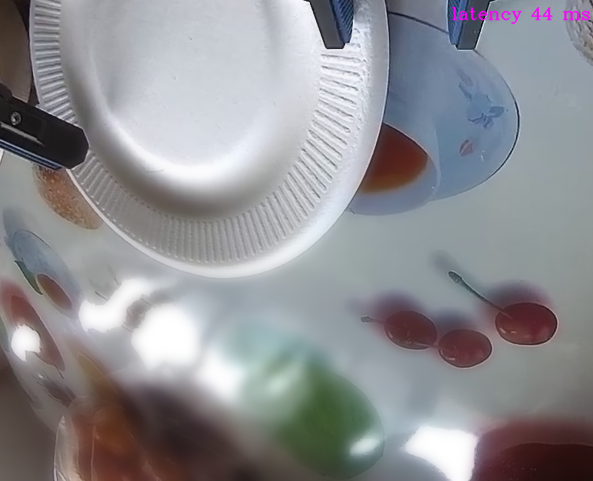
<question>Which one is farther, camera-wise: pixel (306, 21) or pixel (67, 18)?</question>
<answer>Pixel (67, 18).</answer>
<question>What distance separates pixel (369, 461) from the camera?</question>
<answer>About 0.220 metres.</answer>
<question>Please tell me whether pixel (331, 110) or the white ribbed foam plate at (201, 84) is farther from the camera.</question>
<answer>The white ribbed foam plate at (201, 84).</answer>
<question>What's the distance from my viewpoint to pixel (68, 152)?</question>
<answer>About 0.190 metres.</answer>
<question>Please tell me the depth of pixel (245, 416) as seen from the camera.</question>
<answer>About 0.256 metres.</answer>
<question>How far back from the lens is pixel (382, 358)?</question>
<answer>About 0.182 metres.</answer>
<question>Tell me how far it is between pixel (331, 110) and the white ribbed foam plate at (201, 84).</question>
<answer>About 0.058 metres.</answer>
